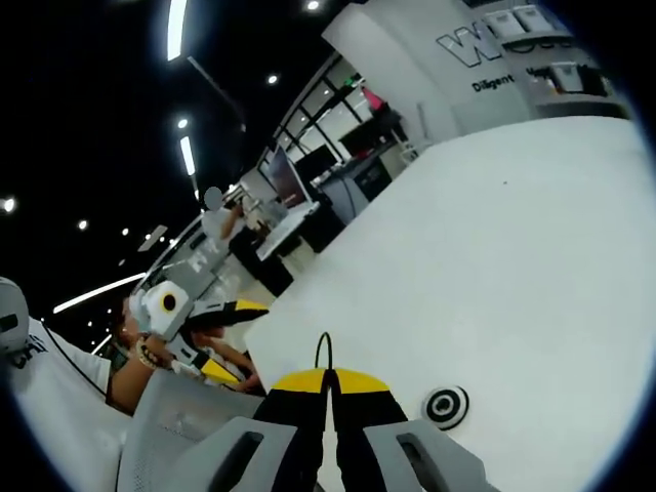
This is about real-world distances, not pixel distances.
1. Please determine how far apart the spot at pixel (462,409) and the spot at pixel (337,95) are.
390 cm.
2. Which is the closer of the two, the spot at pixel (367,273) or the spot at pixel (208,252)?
The spot at pixel (367,273).
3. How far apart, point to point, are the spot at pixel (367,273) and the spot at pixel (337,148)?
392 cm.
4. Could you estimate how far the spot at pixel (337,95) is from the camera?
281 cm.
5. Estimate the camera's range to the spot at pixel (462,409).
12 cm.
